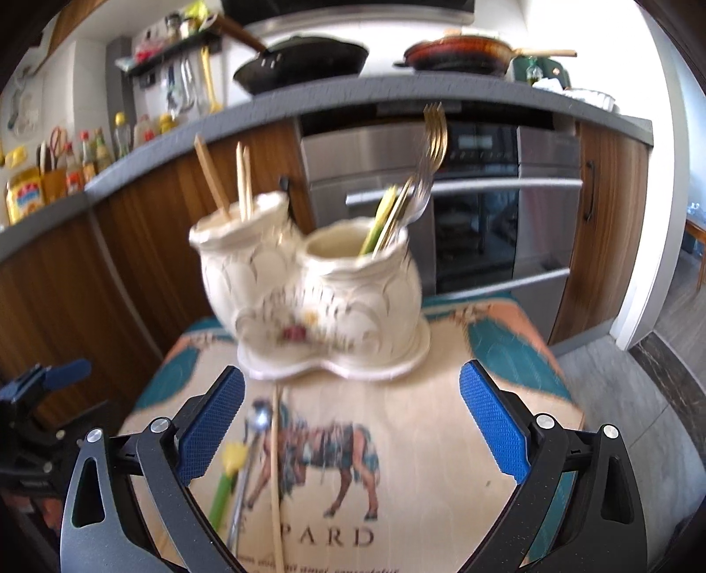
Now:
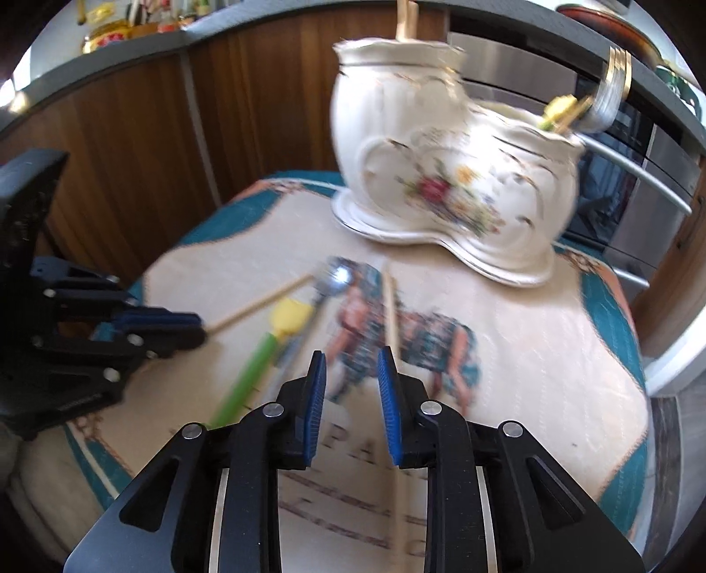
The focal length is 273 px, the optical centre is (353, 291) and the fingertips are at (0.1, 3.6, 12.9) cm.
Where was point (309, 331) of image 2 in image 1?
[251, 463]
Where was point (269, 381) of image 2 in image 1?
[230, 510]
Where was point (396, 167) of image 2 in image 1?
[259, 329]
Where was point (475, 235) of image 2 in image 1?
[342, 353]
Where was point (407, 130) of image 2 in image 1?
[255, 300]
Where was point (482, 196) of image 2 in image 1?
[330, 329]
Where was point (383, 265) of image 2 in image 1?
[287, 395]
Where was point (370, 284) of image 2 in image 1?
[281, 416]
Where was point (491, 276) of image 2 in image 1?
[368, 379]
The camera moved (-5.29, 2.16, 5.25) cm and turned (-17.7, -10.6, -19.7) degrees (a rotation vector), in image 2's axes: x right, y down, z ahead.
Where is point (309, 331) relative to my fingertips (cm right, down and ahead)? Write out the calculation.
Same point in image 1: (251, 463)
Lens distortion: too large to triangulate
Estimated depth ≈ 16.1 cm
Right of the camera = (x − centre x) × depth ÷ focal length = (309 − 353) × 16.1 ÷ 273 = -2.6 cm
Down from the camera = (y − centre y) × depth ÷ focal length = (331 − 291) × 16.1 ÷ 273 = 2.4 cm
Offset = (right, down, depth) − fingertips = (-2.6, 2.4, 16.1) − (0.1, 3.6, 12.9) = (-2.7, -1.2, 3.2) cm
Between the fingers? no
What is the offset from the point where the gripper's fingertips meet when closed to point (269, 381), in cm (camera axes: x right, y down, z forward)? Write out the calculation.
Same point in image 1: (230, 510)
Lens distortion: too large to triangulate
Estimated depth ≈ 13.8 cm
Right of the camera ≈ -4.6 cm
Down from the camera ≈ 4.9 cm
Offset = (right, down, depth) − fingertips = (-4.6, 4.9, 13.8) − (0.1, 3.6, 12.9) = (-4.7, 1.3, 0.9) cm
Between the fingers? maybe
